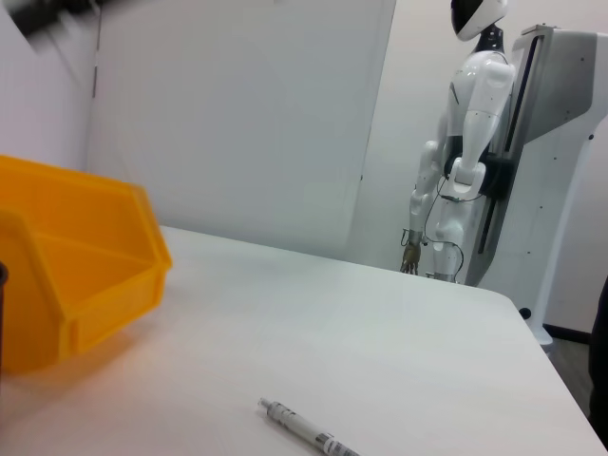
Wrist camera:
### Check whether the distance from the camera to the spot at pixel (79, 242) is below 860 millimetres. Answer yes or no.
yes

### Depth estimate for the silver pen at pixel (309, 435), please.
378 millimetres

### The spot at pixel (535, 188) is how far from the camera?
1927 millimetres

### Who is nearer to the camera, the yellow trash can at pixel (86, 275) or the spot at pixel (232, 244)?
the yellow trash can at pixel (86, 275)

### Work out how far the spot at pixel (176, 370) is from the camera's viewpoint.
444 millimetres

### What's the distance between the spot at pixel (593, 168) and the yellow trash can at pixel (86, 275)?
2523 millimetres

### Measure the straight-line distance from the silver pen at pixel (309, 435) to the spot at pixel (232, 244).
443 millimetres

